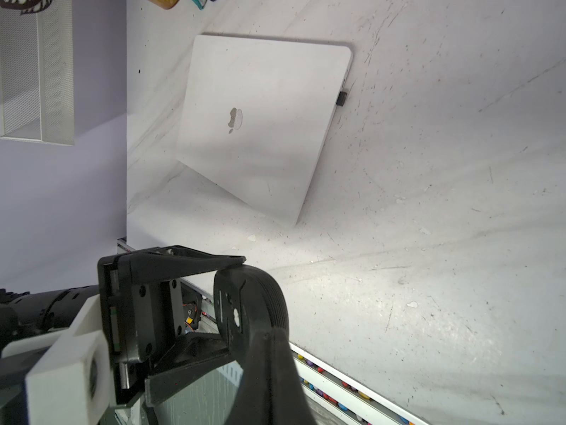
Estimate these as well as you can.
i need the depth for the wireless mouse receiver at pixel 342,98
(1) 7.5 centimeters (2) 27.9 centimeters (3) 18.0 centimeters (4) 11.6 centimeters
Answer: (2)
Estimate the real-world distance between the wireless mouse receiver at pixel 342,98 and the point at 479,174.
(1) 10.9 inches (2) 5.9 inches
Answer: (2)
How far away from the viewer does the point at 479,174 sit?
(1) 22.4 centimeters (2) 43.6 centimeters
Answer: (1)
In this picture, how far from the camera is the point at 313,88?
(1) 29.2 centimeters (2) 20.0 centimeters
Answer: (1)
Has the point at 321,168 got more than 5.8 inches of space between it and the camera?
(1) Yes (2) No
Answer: (1)
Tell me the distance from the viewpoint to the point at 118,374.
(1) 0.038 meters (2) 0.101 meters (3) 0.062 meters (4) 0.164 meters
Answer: (4)
